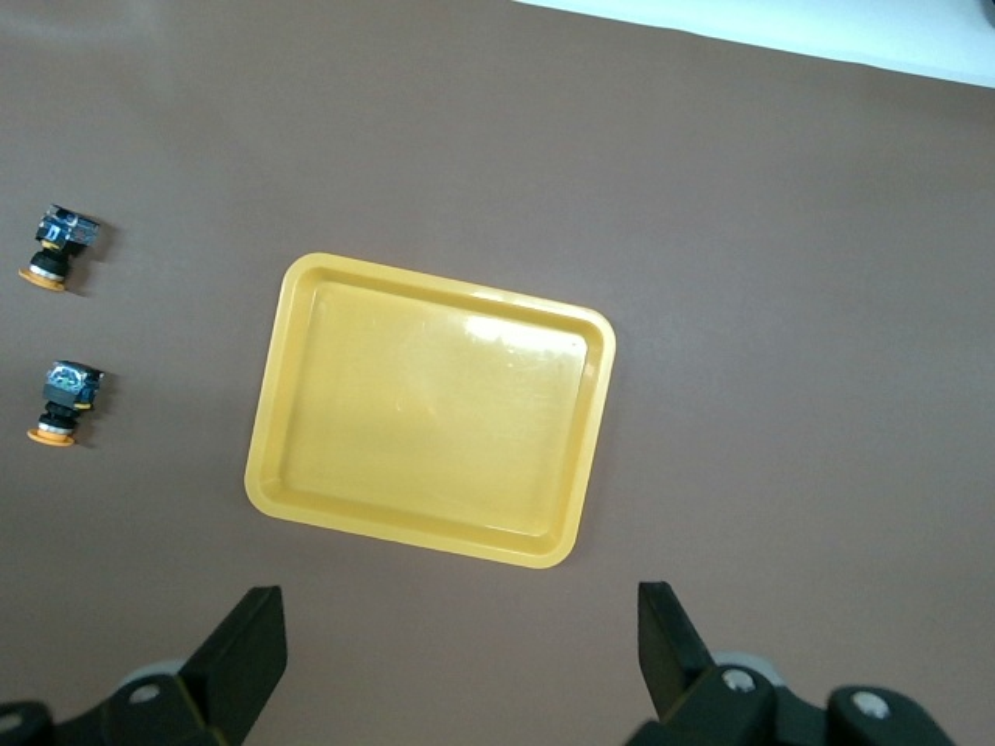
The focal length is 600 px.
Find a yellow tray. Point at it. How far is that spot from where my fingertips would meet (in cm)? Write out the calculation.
Where the fingertips would meet: at (461, 594), depth ≈ 16.4 cm
Yellow tray: at (429, 412), depth ≈ 61.5 cm
Forward = object depth - fingertip depth = 61.5 - 16.4 = 45.1 cm
Right of the fingertips ≈ -6.2 cm
Down from the fingertips ≈ -2.2 cm
Straight-line distance = √(forward² + right² + down²) = √(45.1² + (-6.2)² + (-2.2)²) = 45.6 cm
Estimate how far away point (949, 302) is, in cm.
62.2
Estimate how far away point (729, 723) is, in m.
0.093
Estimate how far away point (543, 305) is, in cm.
58.8
